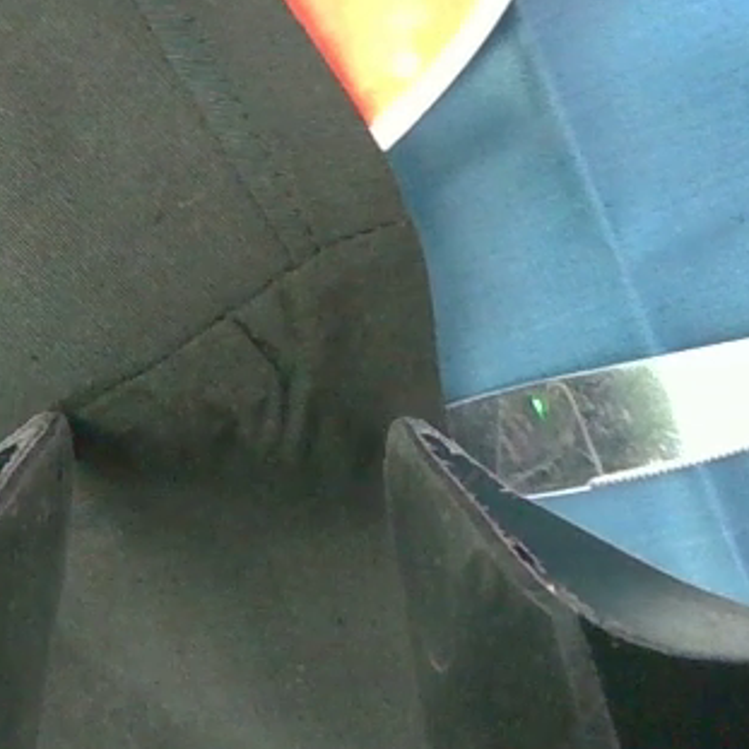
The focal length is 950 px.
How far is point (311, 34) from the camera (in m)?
0.142
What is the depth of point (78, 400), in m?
0.147
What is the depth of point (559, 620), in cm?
7.4
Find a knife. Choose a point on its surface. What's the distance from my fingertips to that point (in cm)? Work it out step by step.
Where the fingertips would meet: at (227, 437), depth ≈ 14.9 cm
Knife: at (680, 410), depth ≈ 16.0 cm
Ahead = object depth - fingertip depth = 16.0 - 14.9 = 1.1 cm
Right of the fingertips ≈ 7.7 cm
Down from the fingertips ≈ -0.3 cm
Distance = sqrt(ahead^2 + right^2 + down^2) = sqrt(1.1^2 + 7.7^2 + (-0.3)^2) = 7.8 cm
